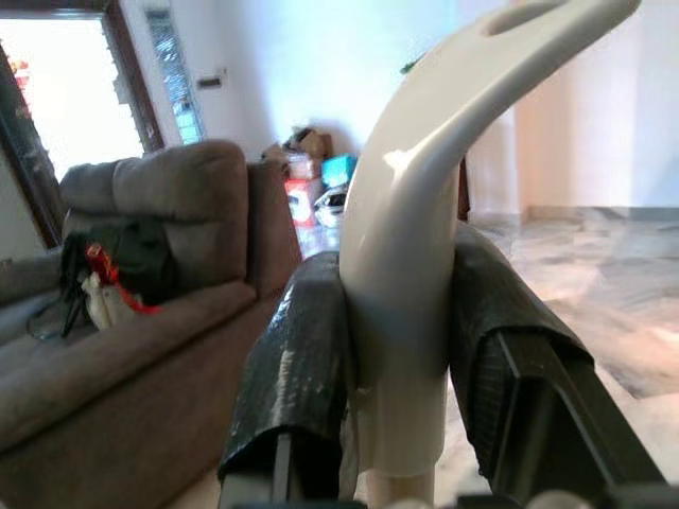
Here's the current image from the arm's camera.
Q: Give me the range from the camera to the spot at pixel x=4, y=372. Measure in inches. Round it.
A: Estimated at 42in.
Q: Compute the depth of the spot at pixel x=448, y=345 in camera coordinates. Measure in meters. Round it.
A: 0.08m or so.
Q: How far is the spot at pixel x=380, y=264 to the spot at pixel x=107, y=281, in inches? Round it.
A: They're about 46in apart.
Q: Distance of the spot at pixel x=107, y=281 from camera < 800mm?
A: no
